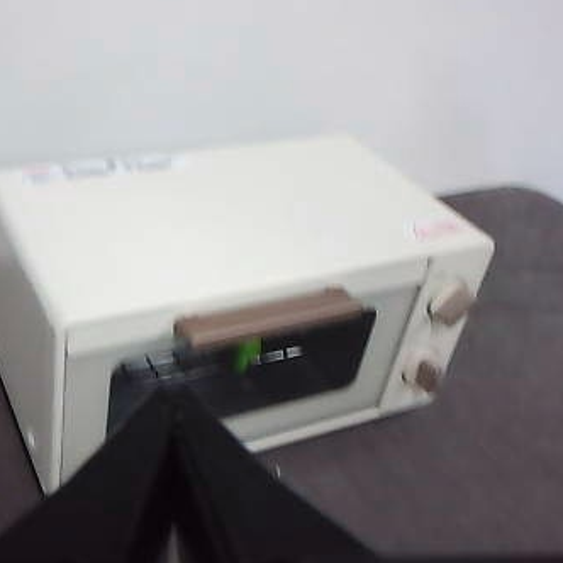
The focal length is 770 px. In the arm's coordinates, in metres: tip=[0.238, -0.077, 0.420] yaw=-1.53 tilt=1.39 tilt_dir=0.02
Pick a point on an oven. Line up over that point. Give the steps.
Oven: at (233, 290)
Going straight down, the gripper lands: below the picture
Error right in the picture ≈ 0.060 m
Error up in the picture ≈ 0.342 m
Picture right, in the arm's axes = (cos(yaw), sin(yaw)) = (cos(-1.53), sin(-1.53)) = (0.041, -0.999)
Picture up, in the arm's axes = (-sin(yaw), cos(yaw)) = (0.999, 0.041)
Move = error right × picture right + error up × picture up = 0.060 × (0.041, -0.999) + 0.342 × (0.999, 0.041) = (0.344, -0.046) m
Goal = tip + move = (0.238, -0.077) + (0.344, -0.046) = (0.582, -0.123) m
Distance to move = √(0.344² + (-0.046)²) = 0.347 m
Lined up before the move (within 0.02 m)? 0.347 ≥ 0.02, so no
